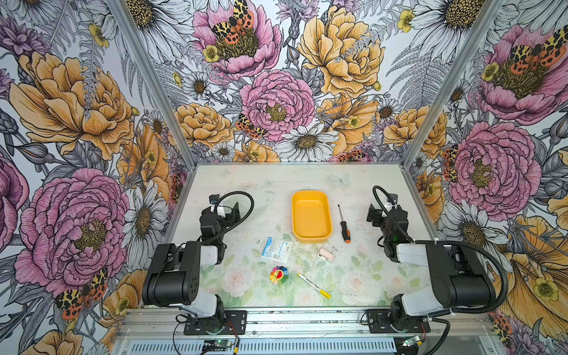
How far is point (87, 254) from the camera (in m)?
0.63
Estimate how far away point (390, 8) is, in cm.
75.6
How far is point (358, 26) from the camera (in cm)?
78.8
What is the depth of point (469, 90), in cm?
84.6
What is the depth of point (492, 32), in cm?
75.0
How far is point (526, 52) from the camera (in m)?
0.64
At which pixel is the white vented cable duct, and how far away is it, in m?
(386, 347), 0.717 m
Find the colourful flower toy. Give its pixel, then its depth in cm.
(278, 275), 84.3 cm
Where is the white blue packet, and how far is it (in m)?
(276, 249), 0.914 m
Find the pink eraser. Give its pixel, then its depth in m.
(327, 256), 0.878 m
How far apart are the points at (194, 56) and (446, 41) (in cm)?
94.0
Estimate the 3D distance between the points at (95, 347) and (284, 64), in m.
1.12
